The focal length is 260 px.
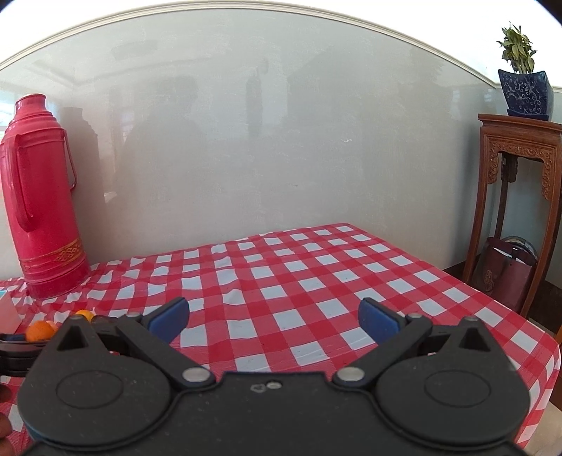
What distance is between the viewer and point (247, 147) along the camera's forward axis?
515 millimetres

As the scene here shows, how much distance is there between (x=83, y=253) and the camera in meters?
0.402

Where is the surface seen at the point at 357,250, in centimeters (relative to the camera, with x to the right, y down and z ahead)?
(14.8, 2.2, 45.7)

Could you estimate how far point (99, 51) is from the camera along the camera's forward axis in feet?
1.132

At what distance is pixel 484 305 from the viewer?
251mm

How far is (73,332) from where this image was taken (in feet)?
0.219

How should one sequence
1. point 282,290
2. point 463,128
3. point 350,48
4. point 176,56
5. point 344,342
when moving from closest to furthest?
point 344,342 → point 282,290 → point 176,56 → point 350,48 → point 463,128

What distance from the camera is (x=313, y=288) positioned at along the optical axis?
13.78 inches

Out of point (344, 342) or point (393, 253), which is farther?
point (393, 253)

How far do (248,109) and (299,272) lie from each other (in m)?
0.342

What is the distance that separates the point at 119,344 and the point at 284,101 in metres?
0.550

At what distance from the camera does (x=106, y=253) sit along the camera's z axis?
18.82 inches

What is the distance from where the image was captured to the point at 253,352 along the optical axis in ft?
0.787

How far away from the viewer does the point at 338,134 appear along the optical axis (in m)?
0.566

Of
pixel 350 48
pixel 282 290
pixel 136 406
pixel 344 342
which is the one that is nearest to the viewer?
pixel 136 406

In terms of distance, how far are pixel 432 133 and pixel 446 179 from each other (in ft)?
0.547

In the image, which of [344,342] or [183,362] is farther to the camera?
[344,342]

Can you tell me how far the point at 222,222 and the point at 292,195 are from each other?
164 millimetres

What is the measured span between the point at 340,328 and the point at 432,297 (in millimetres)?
139

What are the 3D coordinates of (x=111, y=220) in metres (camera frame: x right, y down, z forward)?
(-0.337, -0.036, 0.466)

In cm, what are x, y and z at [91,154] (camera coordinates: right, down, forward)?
(-37.2, -17.0, 41.4)

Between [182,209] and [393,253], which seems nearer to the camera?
[393,253]

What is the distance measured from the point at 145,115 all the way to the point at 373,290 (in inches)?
20.02
